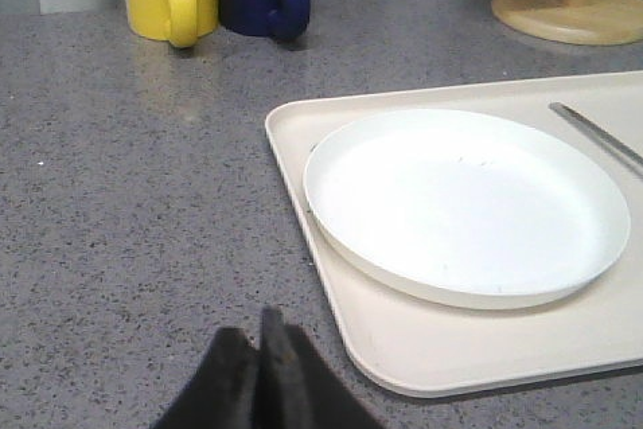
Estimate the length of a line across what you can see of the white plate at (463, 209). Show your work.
Physical span: about 18.2 cm
Opposite edges: (305, 173), (624, 244)
Apparent span = sqrt((624 - 305)^2 + (244 - 173)^2) = 327 px
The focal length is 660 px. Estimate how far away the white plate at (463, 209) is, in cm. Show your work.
Distance from the camera = focal length * physical span / apparent span = 660 * 18.2 / 327 = 36.7 cm
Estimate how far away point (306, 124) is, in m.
0.487
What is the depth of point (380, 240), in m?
0.381
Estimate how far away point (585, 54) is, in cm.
58.5
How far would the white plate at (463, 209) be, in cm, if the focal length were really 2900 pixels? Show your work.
Distance from the camera = focal length * physical span / apparent span = 2900 * 18.2 / 327 = 161.4 cm
